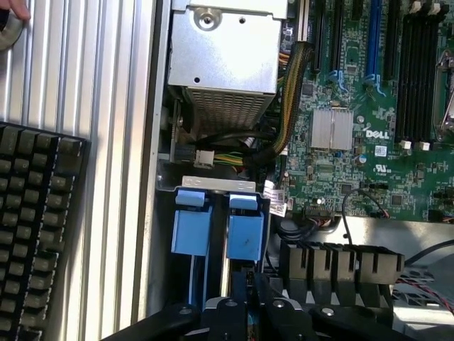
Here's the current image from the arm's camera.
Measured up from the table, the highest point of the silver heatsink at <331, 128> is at 4.0 cm.
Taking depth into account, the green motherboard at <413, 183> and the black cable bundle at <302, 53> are 19.9 cm apart.
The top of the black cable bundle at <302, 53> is 11.1 cm above the table.
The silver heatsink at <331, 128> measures 4.4 cm across.
